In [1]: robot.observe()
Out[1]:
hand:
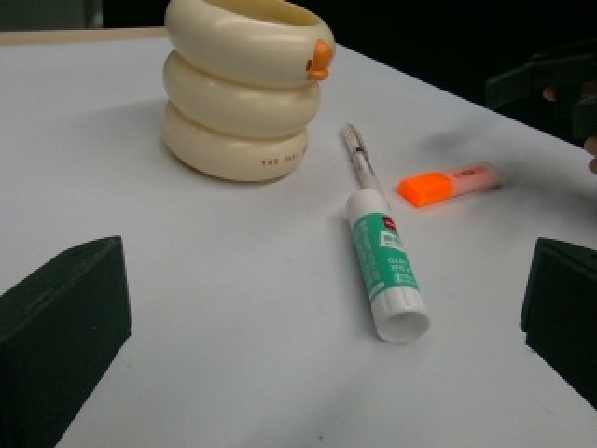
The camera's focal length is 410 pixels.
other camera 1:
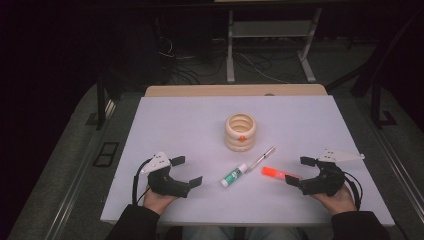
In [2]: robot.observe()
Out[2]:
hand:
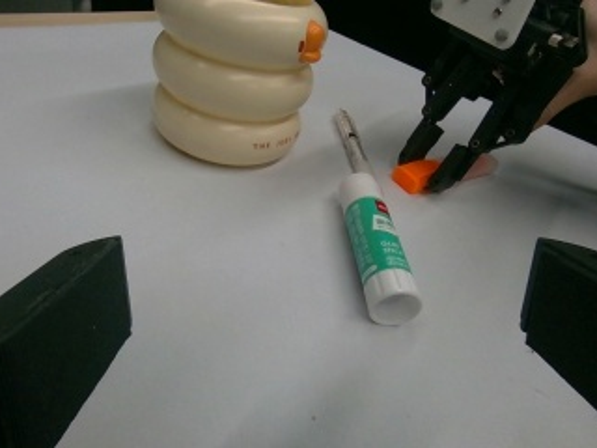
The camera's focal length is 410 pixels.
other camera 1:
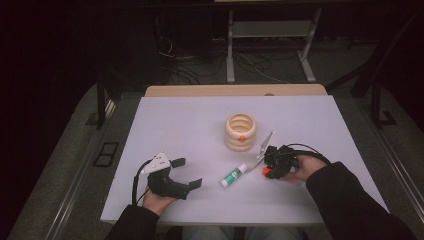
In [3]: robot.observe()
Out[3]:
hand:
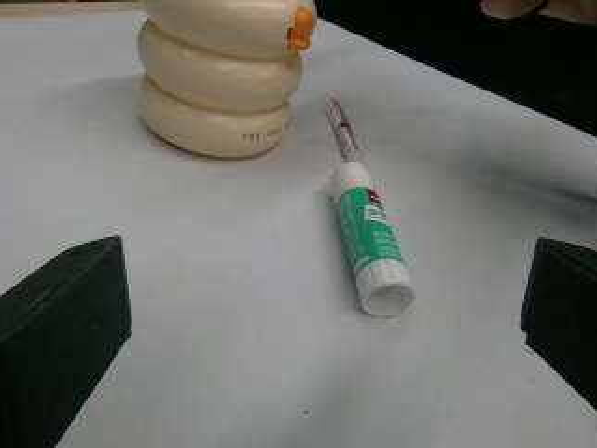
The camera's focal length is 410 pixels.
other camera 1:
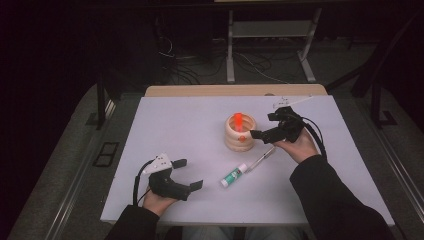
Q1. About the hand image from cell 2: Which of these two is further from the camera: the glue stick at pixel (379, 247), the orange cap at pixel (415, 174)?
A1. The more distant is the orange cap.

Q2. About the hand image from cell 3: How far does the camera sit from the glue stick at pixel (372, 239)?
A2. Around 200mm.

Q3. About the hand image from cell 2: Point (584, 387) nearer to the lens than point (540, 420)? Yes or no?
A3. yes

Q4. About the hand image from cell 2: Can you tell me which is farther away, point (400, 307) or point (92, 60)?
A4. It would be point (92, 60).

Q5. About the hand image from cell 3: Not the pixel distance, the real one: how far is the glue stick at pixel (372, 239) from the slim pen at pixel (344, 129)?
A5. They're about 146mm apart.

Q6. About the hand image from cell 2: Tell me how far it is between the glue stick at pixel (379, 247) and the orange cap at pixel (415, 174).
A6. It's about 118mm.

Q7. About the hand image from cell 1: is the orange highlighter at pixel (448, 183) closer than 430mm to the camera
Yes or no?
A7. yes

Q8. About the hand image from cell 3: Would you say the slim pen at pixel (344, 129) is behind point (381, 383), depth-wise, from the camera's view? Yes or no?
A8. yes

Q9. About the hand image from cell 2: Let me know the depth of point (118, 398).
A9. Its depth is about 141mm.

